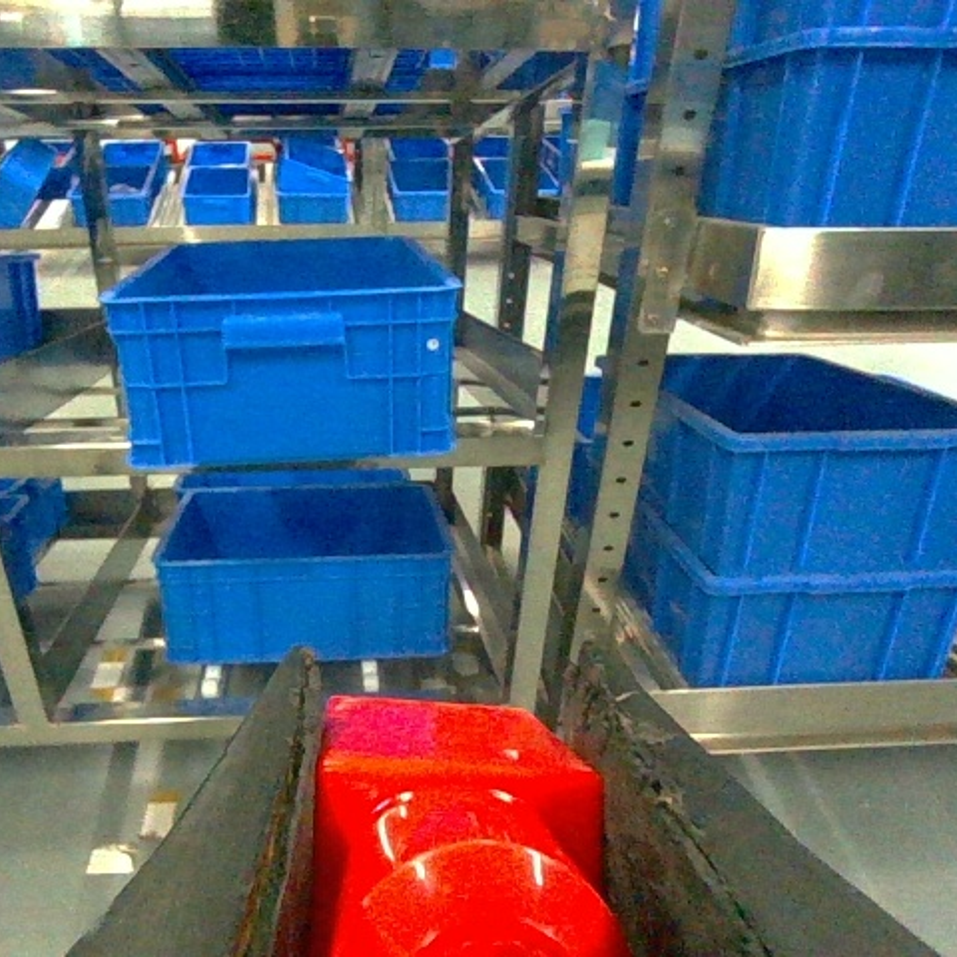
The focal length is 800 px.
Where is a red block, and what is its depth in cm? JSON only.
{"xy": [459, 822], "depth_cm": 7.8}
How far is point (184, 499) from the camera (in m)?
1.35
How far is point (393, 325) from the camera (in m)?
0.72
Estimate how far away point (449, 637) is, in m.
1.20
